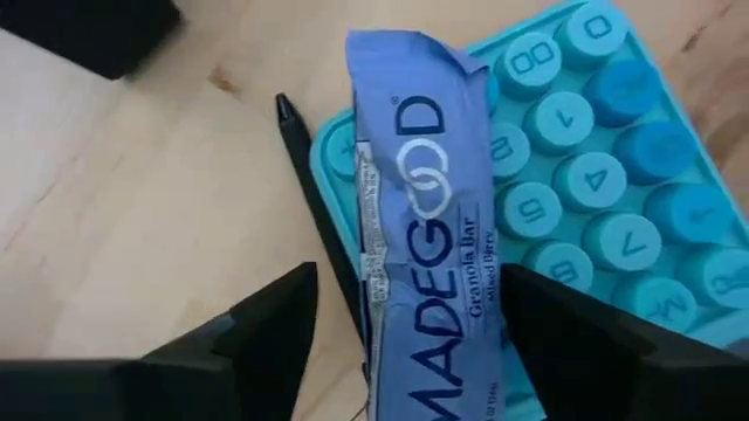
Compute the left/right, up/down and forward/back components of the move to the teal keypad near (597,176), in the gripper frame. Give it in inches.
right: 2.0; up: 1.2; forward: 0.3
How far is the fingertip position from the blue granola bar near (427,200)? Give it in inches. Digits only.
1.1
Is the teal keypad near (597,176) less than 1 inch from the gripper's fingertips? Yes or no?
no
